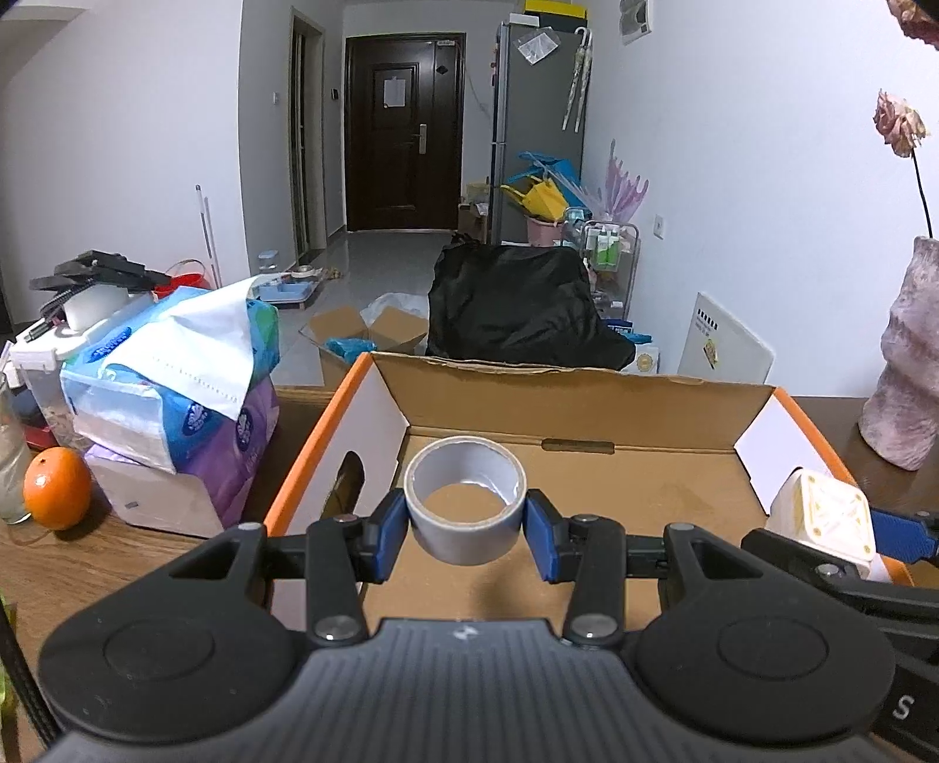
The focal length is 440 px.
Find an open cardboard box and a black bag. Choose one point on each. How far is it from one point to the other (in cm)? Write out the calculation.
Open cardboard box: at (564, 405), depth ≈ 31.7 cm
Black bag: at (517, 306), depth ≈ 130.0 cm
Difference across the image ≈ 27.9 cm
Depth difference = 130.0 - 31.7 = 98.3 cm
Total distance = √(difference across the image² + depth difference²) = √(27.9² + 98.3²) = 102.2 cm
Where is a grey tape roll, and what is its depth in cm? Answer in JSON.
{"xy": [464, 499], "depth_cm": 28.5}
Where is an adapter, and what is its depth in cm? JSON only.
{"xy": [822, 523], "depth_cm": 11.2}
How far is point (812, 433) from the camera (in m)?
0.240
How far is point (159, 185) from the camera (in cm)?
189.0
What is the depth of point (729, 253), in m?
1.054
